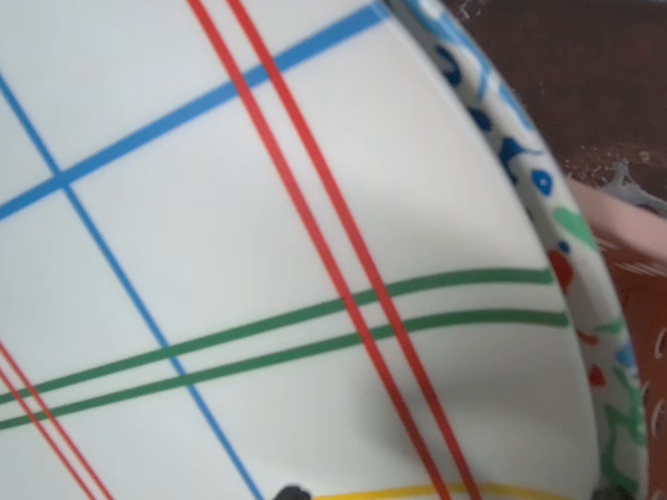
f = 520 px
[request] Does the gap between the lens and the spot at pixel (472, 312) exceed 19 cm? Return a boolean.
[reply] False
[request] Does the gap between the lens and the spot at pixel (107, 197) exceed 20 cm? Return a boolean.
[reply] False
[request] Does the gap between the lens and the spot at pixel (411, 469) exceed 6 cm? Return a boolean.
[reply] True
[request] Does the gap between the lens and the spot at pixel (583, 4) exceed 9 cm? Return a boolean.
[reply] True
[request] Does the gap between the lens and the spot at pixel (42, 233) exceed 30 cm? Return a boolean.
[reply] False
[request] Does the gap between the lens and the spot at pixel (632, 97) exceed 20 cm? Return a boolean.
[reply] False
